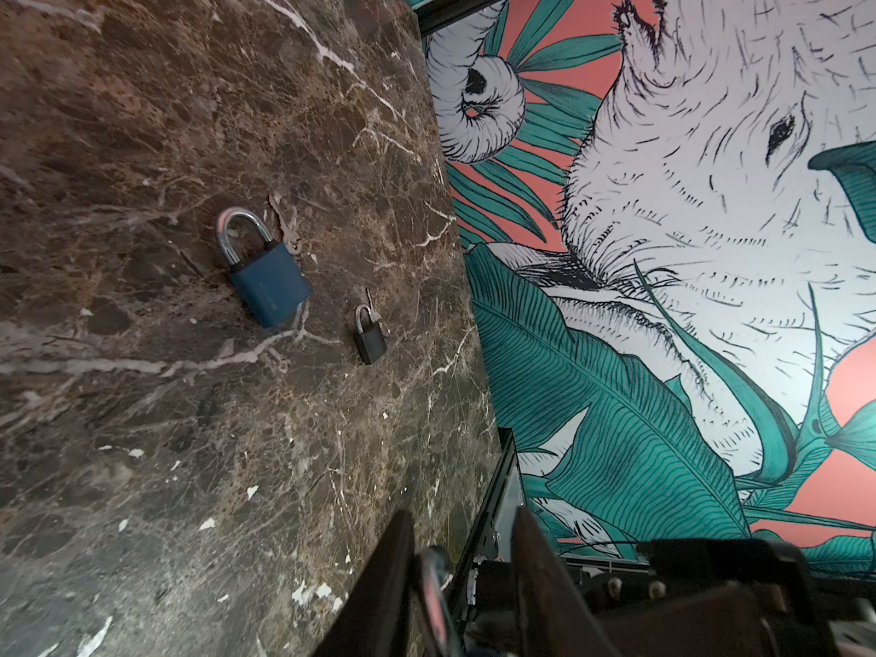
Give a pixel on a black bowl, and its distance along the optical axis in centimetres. not visible
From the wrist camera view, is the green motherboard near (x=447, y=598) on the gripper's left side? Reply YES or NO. not in this picture
Point to a small black padlock, then give the depth in centimetres. (x=369, y=338), 33.9 centimetres
